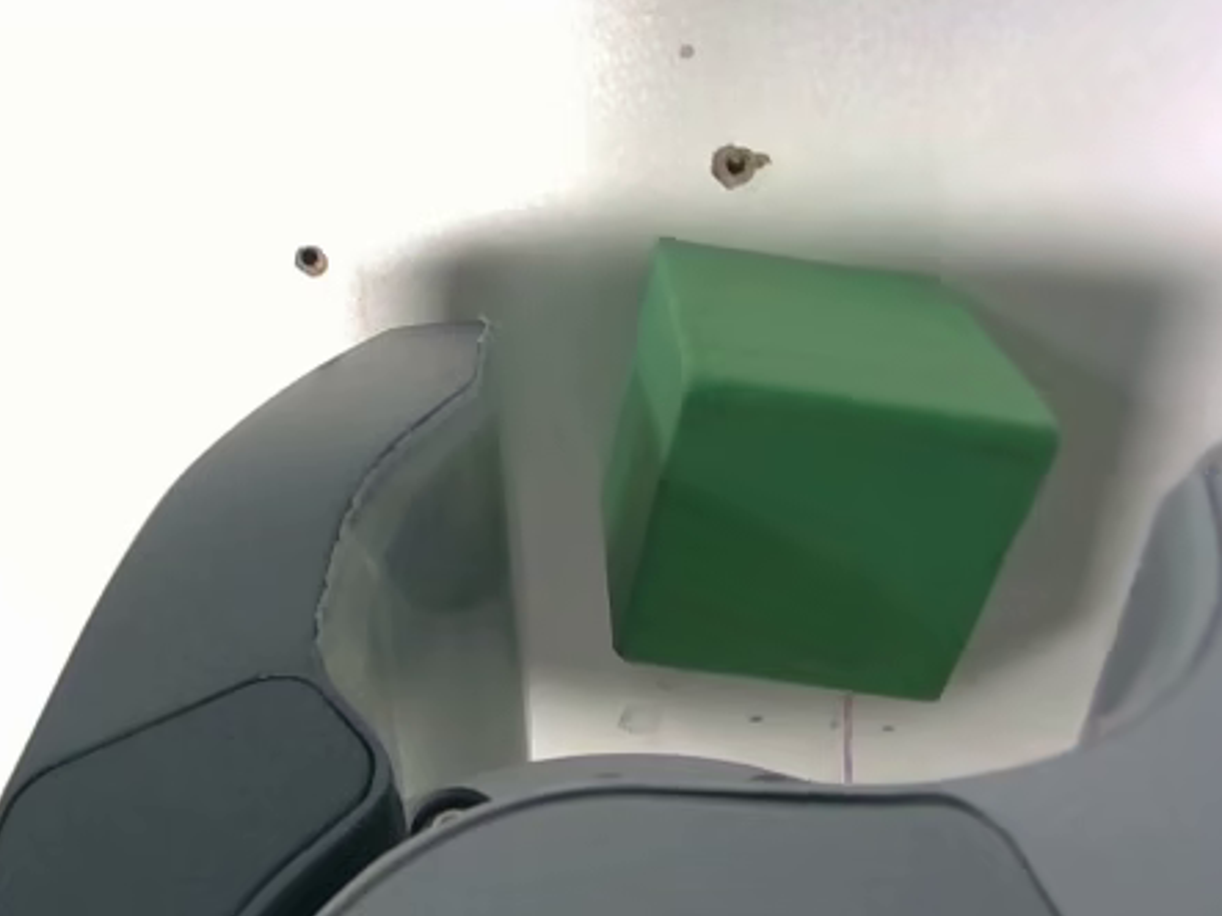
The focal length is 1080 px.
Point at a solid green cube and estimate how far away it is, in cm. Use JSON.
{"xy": [831, 473], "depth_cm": 11.4}
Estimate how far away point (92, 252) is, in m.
0.149
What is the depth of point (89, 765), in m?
0.071
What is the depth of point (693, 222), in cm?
14.2
